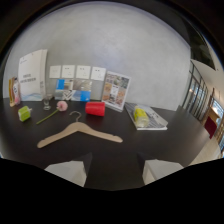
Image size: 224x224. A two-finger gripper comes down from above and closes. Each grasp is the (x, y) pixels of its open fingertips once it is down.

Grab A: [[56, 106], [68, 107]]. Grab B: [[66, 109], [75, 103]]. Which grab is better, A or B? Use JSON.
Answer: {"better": "A", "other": "slips"}

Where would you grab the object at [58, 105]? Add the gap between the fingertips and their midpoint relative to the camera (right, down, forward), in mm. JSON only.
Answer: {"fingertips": [[55, 106], [68, 107]], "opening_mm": 78, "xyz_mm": [-268, -29, 416]}

